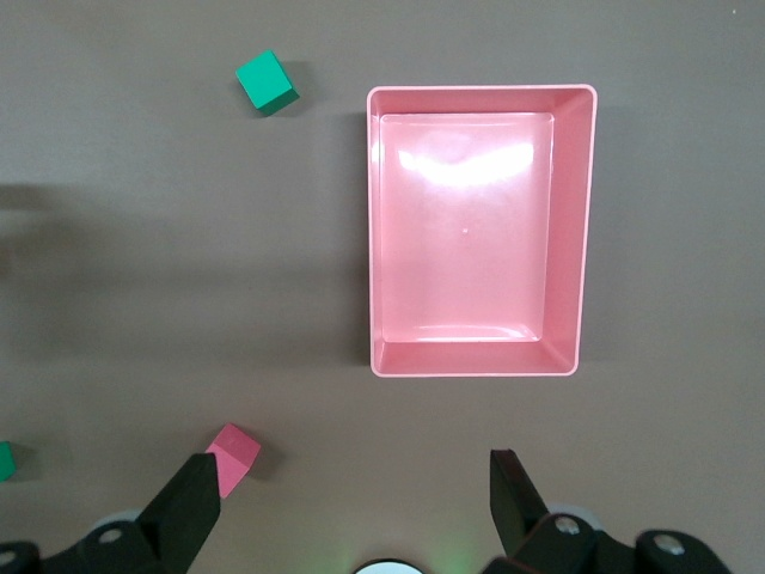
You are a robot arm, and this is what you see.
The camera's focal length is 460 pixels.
Should a planner that only sees the left half of the picture be able to grasp the green cube near [264, 78]? Return JSON. Answer: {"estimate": "yes"}
Which way must the camera pan, left or right, for the green cube near [264, 78] to arrive at the middle of the frame? Return JSON. Answer: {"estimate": "left"}
